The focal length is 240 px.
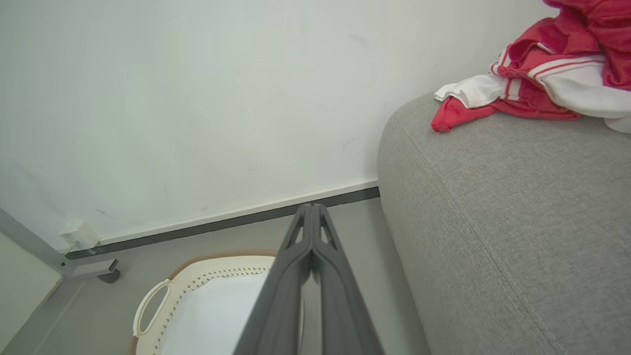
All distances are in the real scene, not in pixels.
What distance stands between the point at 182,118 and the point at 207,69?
14.3 cm

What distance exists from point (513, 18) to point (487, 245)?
543 millimetres

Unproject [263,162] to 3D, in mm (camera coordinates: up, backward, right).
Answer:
(97, -672, -143)

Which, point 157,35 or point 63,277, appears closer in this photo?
point 157,35

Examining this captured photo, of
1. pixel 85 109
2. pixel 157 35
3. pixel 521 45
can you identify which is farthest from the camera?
pixel 85 109

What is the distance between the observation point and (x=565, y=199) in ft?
0.597

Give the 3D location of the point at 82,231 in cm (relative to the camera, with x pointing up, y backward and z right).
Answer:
(-11.9, -79.7, -80.4)

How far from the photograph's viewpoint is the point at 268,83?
1.773 feet

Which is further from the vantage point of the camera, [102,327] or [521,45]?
[102,327]

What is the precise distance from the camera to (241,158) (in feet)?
2.171

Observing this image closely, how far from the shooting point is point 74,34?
470 millimetres

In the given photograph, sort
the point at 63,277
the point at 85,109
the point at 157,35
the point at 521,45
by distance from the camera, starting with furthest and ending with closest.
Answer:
1. the point at 63,277
2. the point at 85,109
3. the point at 157,35
4. the point at 521,45

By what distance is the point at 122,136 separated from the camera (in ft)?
2.028

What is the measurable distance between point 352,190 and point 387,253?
0.215 metres

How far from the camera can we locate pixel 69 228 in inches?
31.31

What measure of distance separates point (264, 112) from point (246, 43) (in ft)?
0.488

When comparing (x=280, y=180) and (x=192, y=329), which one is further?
(x=280, y=180)

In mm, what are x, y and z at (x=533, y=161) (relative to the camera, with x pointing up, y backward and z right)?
(33, -218, 208)

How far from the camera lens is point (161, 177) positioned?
2.296 ft

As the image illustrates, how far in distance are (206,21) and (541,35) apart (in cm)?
54.4

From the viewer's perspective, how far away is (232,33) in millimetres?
480

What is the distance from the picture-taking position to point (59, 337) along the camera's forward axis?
65.8 cm

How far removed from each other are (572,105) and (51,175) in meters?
1.153
